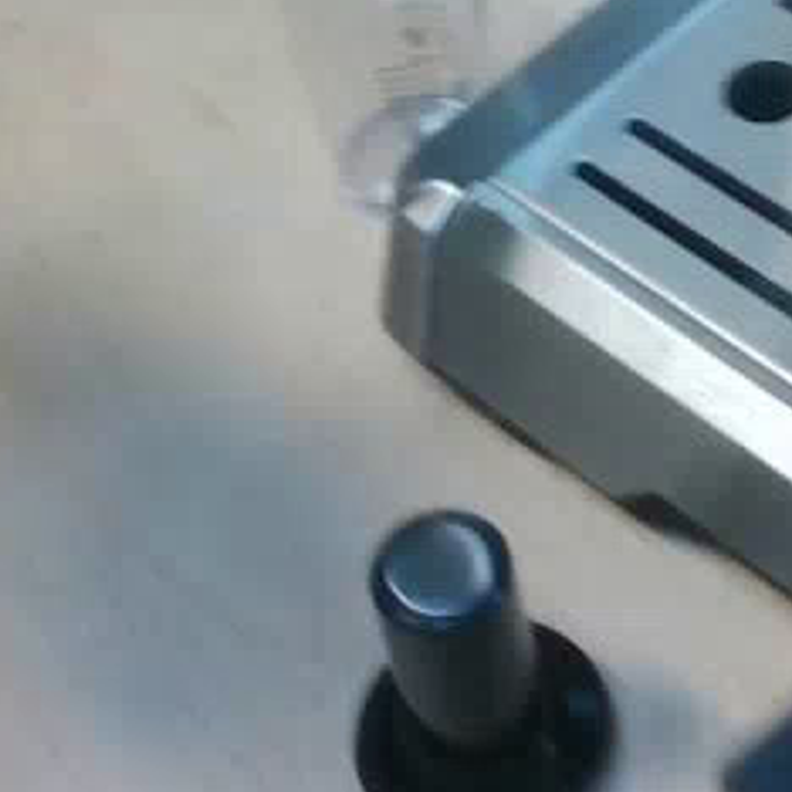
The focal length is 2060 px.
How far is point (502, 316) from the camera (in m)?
0.414
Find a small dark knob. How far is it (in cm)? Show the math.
Pixel: (445, 587)
Opposite edges: (388, 647), (523, 615)
Span in the image = √((523 - 388)² + (647 - 615)²) = 139 px
Real span ≈ 2.4 cm
Distance from the camera = focal length × real span / span in the image = 2060 × 2.4 / 139 = 35.6 cm
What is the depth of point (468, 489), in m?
0.440
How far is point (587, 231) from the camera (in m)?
0.408
